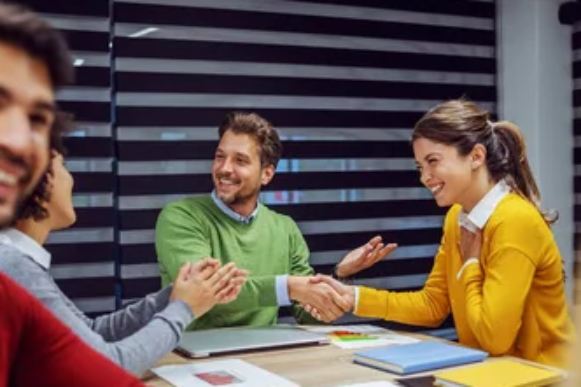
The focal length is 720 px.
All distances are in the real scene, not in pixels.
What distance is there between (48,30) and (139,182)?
2.53 m

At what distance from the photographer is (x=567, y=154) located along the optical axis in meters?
4.39

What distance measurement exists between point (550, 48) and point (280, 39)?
5.39ft

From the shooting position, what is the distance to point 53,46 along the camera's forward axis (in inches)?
41.3

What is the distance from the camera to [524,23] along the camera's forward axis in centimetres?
436

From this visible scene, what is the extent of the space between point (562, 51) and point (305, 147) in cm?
170

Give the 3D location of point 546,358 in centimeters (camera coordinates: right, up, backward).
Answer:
(87, -56, -242)

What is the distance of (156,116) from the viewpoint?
3577 millimetres

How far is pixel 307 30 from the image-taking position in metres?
3.96

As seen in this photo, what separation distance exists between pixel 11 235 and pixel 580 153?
11.7 feet

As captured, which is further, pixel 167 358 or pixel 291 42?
pixel 291 42

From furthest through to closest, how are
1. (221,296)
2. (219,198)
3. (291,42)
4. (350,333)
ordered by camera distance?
1. (291,42)
2. (219,198)
3. (350,333)
4. (221,296)

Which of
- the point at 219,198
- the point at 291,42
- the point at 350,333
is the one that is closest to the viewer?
the point at 350,333

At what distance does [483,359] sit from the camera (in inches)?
81.3

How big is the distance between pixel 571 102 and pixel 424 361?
115 inches

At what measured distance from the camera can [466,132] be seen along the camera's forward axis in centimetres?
264

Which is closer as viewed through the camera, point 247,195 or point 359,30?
point 247,195

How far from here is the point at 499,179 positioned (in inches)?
104

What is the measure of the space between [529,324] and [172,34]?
2.24 metres

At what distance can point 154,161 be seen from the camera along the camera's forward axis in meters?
3.58

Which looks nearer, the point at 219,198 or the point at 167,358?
the point at 167,358

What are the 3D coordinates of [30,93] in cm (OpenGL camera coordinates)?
(-37, 14, -102)

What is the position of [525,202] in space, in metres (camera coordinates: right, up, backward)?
(0.81, -0.03, -2.48)
